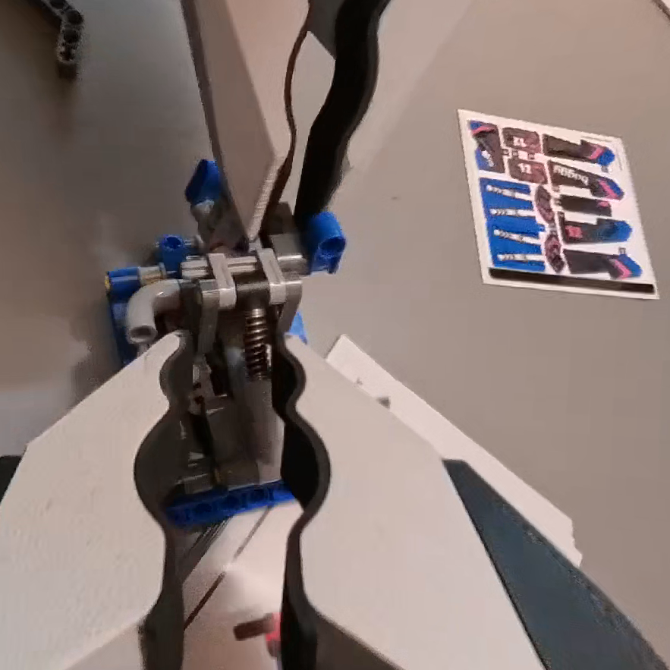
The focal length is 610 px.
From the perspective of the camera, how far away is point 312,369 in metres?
0.116

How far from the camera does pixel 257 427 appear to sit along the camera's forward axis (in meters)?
0.154

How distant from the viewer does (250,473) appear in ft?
0.507

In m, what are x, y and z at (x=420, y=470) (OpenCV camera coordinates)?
(0.012, 0.021, 0.094)

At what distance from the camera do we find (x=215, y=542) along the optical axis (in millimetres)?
162

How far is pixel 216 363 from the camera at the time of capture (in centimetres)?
15.2

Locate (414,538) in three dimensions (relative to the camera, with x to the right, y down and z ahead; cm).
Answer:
(1.0, 2.7, 8.1)

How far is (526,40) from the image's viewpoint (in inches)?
12.28

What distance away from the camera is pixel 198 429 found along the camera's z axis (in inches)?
6.16

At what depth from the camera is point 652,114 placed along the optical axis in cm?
32.8

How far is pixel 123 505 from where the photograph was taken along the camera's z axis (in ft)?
0.259
